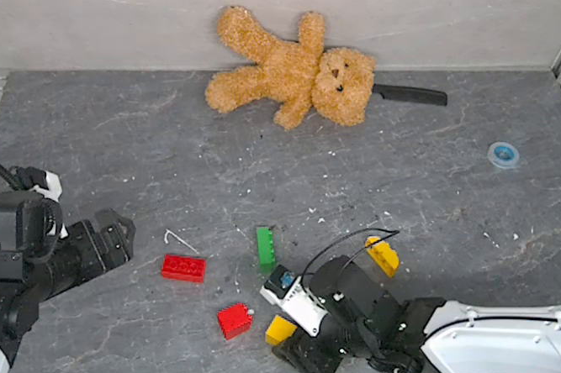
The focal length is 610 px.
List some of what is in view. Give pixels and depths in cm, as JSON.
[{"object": "blue tape roll", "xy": [503, 155], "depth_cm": 110.3}, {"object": "brown teddy bear", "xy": [302, 75], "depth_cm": 113.4}, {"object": "black comb", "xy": [415, 95], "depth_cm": 119.6}]
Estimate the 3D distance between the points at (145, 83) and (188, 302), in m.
0.468
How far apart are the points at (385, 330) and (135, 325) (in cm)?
39.2
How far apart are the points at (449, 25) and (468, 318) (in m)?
0.723
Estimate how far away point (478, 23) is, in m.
1.190
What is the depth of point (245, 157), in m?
1.100
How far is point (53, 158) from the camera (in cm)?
110.1
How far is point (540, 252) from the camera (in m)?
0.986
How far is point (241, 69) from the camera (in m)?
1.138
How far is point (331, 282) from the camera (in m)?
0.698
